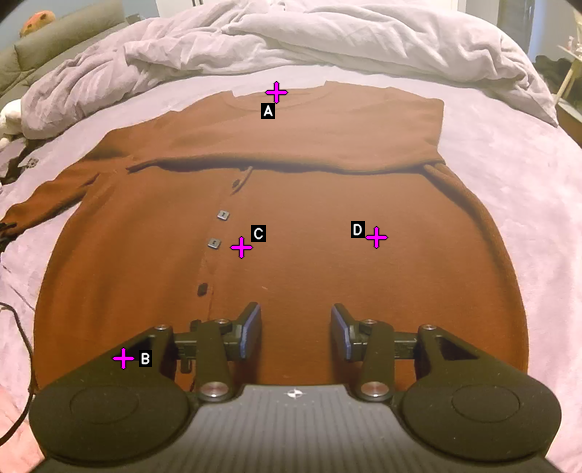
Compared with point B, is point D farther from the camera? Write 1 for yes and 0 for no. 1
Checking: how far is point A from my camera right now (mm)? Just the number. 402
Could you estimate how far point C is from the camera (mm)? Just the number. 212
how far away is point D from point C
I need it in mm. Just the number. 106
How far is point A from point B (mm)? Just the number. 444
